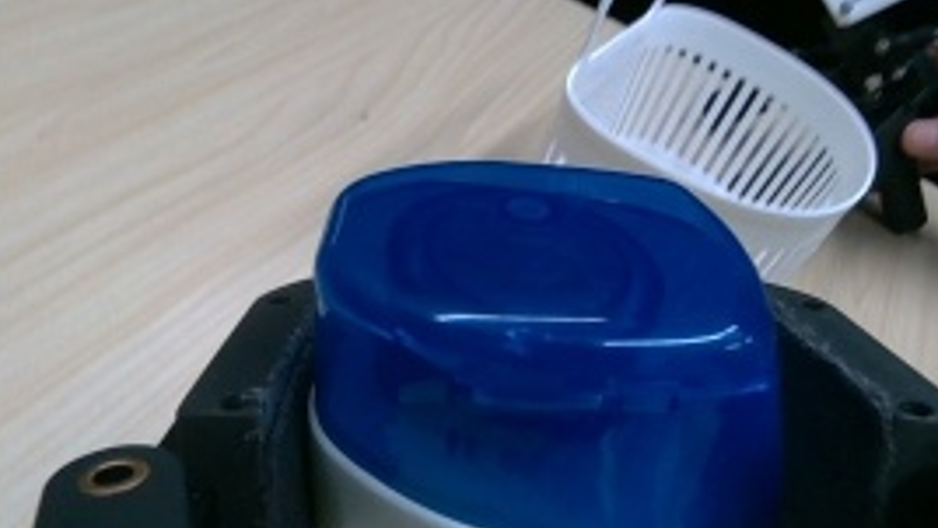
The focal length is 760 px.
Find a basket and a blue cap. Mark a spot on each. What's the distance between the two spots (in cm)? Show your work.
Basket: pixel (698, 106), depth ≈ 37.4 cm
Blue cap: pixel (547, 347), depth ≈ 7.0 cm
Offset across the image ≈ 14.1 cm
Depth offset = 37.4 - 7.0 = 30.4 cm
Straight-line distance = √(offset across the image² + depth offset²) = √(14.1² + 30.4²) = 33.5 cm
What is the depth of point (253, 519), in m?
0.07
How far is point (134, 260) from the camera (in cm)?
28.4
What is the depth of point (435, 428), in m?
0.07
